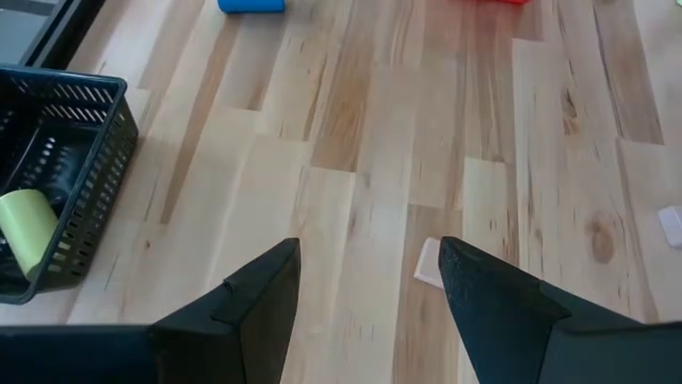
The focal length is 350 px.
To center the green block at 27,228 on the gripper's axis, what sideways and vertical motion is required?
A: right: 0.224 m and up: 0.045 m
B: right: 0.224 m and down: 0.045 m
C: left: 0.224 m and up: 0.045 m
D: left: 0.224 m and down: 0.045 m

D

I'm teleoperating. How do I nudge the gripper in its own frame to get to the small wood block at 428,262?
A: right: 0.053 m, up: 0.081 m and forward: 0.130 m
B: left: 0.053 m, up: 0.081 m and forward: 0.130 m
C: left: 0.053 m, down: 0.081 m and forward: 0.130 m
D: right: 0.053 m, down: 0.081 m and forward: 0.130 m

D

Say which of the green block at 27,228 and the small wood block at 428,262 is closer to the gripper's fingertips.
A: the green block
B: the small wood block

B

